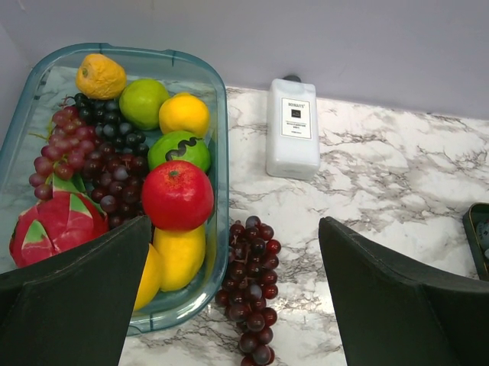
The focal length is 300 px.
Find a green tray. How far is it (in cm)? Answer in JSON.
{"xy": [472, 219], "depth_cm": 49.0}
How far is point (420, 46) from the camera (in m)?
0.455
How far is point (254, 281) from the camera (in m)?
0.353
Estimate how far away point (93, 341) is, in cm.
9.6
